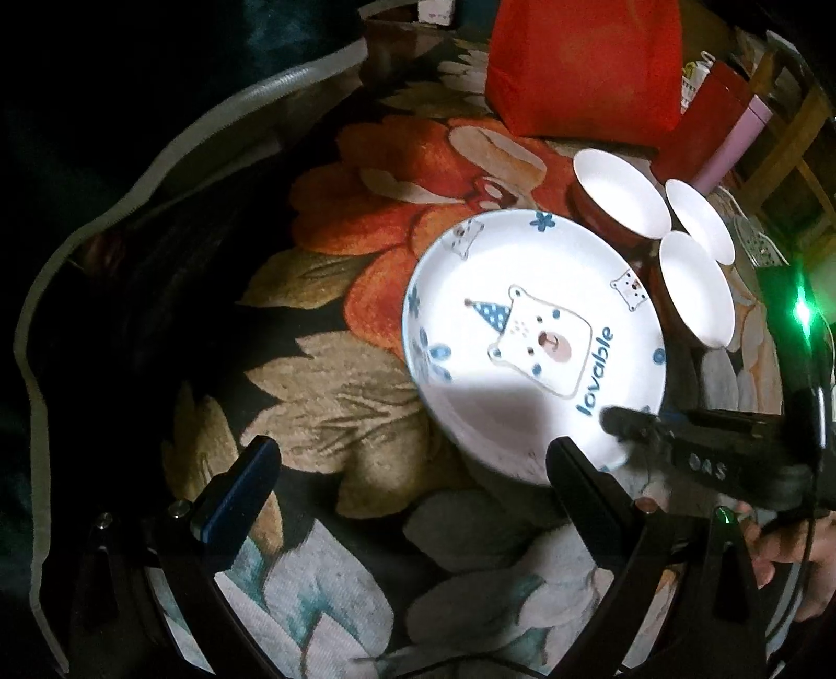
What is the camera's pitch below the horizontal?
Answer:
70°
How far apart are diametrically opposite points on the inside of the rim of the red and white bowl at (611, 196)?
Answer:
0.100 metres
